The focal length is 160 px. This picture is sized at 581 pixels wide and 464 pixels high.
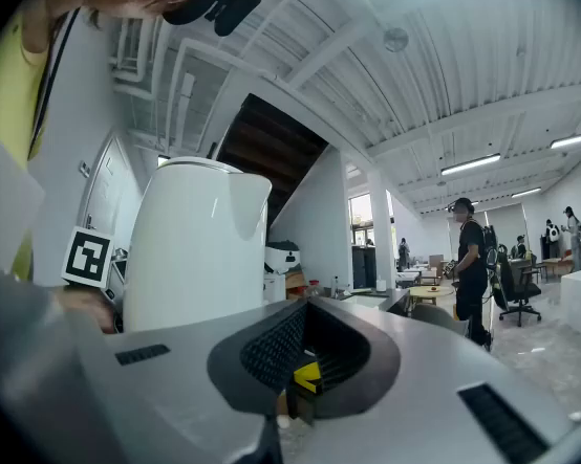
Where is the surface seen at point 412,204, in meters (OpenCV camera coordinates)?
(4.216, -0.924, 4.517)

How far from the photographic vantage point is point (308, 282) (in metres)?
2.26

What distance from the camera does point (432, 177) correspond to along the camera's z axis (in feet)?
9.81

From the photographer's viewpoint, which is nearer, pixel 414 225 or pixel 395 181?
pixel 395 181

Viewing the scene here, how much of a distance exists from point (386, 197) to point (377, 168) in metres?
0.57

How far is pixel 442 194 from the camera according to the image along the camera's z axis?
3845 mm

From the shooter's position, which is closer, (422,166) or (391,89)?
(391,89)

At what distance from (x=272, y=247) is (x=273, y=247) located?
14 mm

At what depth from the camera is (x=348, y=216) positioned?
6.509 feet

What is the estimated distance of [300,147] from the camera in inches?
85.65

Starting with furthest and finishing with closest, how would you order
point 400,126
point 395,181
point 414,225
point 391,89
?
point 414,225 > point 395,181 > point 400,126 > point 391,89

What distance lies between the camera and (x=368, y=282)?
8.022 ft

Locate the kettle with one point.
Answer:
(196, 244)

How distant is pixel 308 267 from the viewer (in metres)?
2.33

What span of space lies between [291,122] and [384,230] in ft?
7.30

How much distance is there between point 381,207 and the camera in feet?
8.03

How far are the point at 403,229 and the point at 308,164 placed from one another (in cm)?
521.0

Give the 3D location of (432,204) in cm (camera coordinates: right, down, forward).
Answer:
(488.7, -91.0, 419.3)
